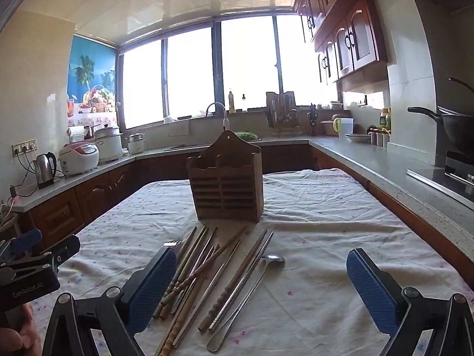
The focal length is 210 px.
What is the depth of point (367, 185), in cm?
57.6
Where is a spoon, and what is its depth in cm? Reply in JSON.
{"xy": [214, 345], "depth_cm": 15.8}
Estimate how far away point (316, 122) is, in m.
1.727
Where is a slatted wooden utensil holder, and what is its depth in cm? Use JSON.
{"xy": [225, 177], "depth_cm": 39.7}
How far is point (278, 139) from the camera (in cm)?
152.2
